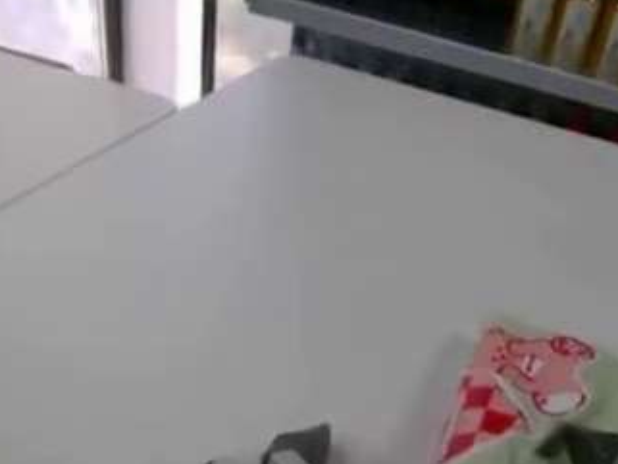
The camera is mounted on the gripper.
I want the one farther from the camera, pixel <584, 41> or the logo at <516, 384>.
pixel <584, 41>
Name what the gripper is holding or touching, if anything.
Apparently touching a printed packet
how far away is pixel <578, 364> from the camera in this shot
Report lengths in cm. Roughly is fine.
27
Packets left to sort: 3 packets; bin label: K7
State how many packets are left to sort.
There are 3 packets left to sort.
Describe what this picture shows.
A mostly bare white table with a pale green item at the lower right, printed with a pink cartoon animal and red checks, near dark gripper tips, and a dark shelf-like area behind.
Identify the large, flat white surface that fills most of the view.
It is a white tabletop.
